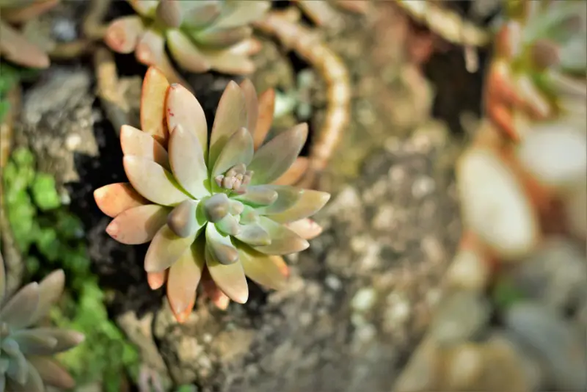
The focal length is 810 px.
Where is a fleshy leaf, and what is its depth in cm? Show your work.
Location: (227, 120)
Endpoints: (210, 168), (238, 84)
Size in the image = √((238 - 210)² + (168 - 84)²) = 89 px
Real size ≈ 2.9 cm
Distance = focal length × real size / size in the image = 810 × 2.9 / 89 = 26.4 cm
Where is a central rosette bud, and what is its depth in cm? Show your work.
Location: (235, 178)
Endpoints: (217, 183), (252, 173)
Size in the image = √((252 - 217)² + (183 - 173)²) = 36 px
Real size ≈ 1.2 cm
Distance = focal length × real size / size in the image = 810 × 1.2 / 36 = 27.0 cm
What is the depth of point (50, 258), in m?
0.302
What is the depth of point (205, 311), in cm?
28.8
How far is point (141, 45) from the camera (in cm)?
28.0
